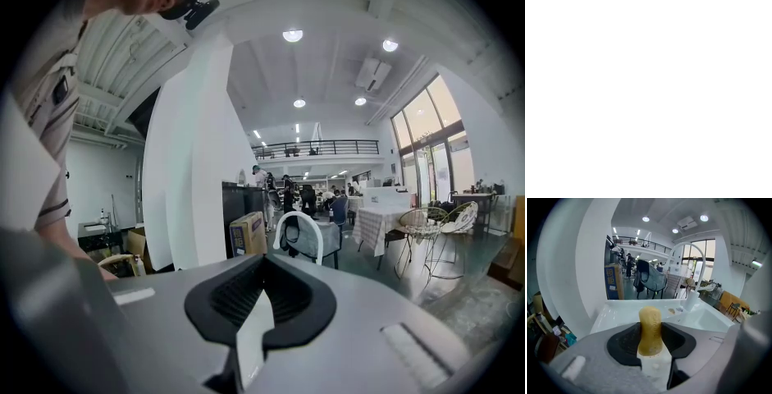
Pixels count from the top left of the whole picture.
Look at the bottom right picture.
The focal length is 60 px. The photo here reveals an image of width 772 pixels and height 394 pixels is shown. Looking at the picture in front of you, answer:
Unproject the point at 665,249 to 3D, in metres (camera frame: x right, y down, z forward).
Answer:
(1.755, -5.314, 5.717)

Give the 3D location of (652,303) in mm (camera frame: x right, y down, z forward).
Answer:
(12, 51, 302)

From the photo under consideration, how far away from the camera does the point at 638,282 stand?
3.091 ft

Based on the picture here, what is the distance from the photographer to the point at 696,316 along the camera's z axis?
12.03 inches

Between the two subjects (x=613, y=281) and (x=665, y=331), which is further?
(x=613, y=281)

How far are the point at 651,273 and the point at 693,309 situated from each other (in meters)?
0.715

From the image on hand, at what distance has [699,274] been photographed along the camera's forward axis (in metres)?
4.059

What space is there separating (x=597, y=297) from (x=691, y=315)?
1.732ft

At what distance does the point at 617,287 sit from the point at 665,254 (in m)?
7.402

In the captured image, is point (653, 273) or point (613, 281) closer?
point (613, 281)

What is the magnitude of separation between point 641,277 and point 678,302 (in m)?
0.656

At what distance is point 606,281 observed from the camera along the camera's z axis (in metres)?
0.506

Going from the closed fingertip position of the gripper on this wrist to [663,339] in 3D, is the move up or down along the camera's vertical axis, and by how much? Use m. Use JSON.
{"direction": "down", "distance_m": 0.024}

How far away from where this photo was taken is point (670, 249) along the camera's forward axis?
586.3cm

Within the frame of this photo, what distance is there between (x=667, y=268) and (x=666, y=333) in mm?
297

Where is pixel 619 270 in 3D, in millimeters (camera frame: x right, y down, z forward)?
(-347, -266, 574)

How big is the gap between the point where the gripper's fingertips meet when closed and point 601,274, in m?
0.361

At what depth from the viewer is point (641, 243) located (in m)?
4.810

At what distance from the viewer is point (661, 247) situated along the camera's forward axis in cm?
548.3

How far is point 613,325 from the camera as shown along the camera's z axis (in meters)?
0.174

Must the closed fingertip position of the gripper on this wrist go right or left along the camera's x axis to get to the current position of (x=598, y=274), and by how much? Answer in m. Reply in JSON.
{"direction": "left", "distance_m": 0.270}

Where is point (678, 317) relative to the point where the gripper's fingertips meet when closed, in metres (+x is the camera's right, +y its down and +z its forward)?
(0.134, 0.068, 0.161)

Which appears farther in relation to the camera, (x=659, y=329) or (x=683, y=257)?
(x=683, y=257)

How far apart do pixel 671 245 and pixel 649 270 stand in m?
7.972

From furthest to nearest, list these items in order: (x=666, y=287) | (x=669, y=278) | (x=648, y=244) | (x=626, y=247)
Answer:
(x=648, y=244) → (x=626, y=247) → (x=666, y=287) → (x=669, y=278)

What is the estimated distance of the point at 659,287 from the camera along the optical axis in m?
1.005

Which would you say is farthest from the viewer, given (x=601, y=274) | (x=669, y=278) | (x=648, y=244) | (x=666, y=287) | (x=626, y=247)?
(x=648, y=244)
